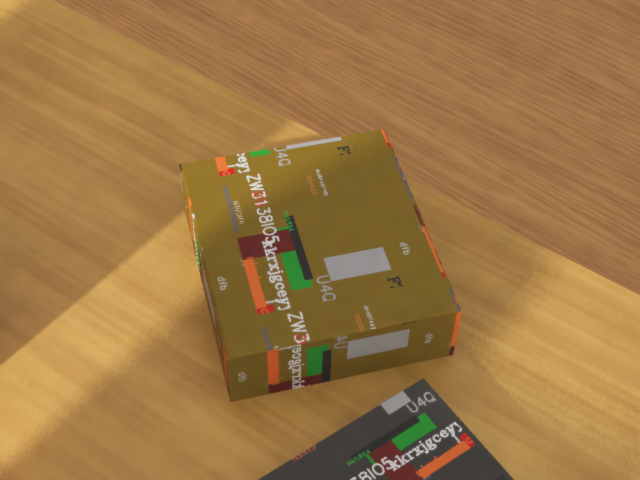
the box at (316, 264) camera depth: 36.2 centimetres.
the point at (431, 452) depth from viewpoint: 33.0 centimetres.
the point at (485, 414) z-depth: 35.7 centimetres.
the point at (375, 420) depth (from camera): 33.7 centimetres.
lens-to-point at (414, 454) distance: 32.9 centimetres.
the point at (333, 449) camera distance: 33.0 centimetres.
the point at (383, 283) distance from lens: 35.8 centimetres.
the point at (600, 401) camera distance: 36.1 centimetres.
